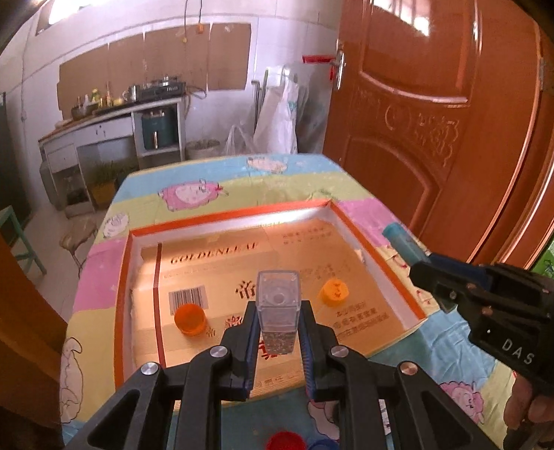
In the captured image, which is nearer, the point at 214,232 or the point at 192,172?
the point at 214,232

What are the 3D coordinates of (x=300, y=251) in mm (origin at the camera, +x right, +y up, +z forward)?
(29, -34, 287)

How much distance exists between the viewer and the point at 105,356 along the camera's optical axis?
0.485 ft

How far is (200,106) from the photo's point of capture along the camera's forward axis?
1.644 meters

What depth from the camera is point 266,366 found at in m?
0.172

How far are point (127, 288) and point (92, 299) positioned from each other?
6.1cm

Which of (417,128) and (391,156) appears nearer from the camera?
(417,128)

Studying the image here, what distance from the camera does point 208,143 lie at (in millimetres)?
1779

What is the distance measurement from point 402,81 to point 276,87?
0.996m

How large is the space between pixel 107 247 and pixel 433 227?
0.752 meters

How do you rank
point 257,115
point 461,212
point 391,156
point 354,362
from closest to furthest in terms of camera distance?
1. point 354,362
2. point 461,212
3. point 391,156
4. point 257,115

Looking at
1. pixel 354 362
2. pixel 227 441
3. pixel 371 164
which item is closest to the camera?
pixel 354 362

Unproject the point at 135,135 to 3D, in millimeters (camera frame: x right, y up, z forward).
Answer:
(-950, 630, 1242)

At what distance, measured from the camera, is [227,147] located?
3.914 ft

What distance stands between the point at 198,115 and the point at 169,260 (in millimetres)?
1796

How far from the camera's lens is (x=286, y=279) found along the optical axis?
0.330 feet

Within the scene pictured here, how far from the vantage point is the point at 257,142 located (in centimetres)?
149.0

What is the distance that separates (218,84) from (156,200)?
1.714 m

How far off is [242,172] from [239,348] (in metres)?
0.440

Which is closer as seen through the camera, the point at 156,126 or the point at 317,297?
the point at 317,297

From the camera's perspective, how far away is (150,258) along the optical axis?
10.19 inches

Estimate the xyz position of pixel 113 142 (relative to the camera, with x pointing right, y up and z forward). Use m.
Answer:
(-1.314, 0.705, 1.406)

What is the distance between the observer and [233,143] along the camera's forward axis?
47.17 inches
